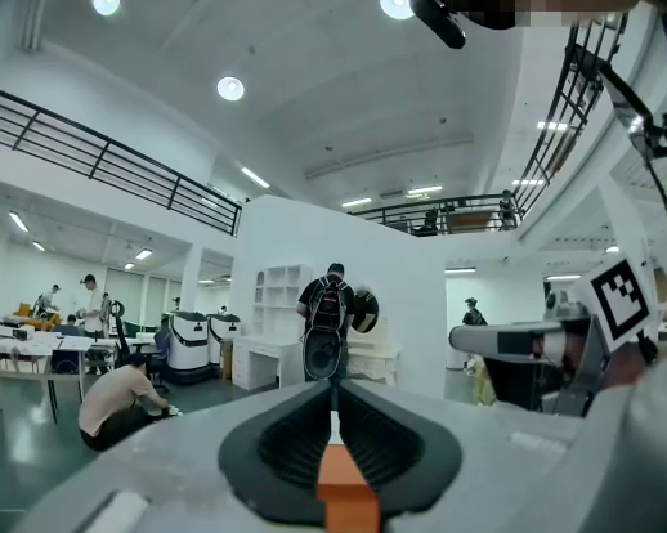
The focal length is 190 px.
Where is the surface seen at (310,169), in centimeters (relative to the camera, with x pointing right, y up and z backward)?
(-68.2, 303.3, -572.3)

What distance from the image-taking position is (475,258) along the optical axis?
3325 millimetres

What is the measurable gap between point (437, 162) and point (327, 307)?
5452mm

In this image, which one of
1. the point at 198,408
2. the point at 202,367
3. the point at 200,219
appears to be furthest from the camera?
the point at 200,219

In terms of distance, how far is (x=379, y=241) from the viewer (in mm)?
2484

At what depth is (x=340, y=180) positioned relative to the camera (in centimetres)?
597.4

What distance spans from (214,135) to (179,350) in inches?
164.93

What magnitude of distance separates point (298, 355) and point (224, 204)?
380.2 cm

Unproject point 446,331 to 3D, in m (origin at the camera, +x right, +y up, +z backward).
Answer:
(1.285, -0.722, -1.966)

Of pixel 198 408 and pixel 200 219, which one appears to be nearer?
pixel 198 408

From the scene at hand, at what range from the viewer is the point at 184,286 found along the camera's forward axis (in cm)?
287.2

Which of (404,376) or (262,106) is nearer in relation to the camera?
(404,376)

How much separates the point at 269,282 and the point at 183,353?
5.330ft

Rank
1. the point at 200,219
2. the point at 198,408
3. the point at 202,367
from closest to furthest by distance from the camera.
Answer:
1. the point at 198,408
2. the point at 202,367
3. the point at 200,219

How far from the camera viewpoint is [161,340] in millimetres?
1972

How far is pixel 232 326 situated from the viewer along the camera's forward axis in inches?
112.59

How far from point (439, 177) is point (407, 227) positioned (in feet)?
9.94

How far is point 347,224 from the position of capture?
2.73 m

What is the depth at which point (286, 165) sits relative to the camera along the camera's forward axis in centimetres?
523.7

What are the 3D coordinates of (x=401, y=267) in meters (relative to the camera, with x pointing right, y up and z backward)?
(0.825, -0.003, -2.310)

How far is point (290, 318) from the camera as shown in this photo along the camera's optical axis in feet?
8.84

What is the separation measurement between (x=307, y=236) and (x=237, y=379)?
7.748 feet
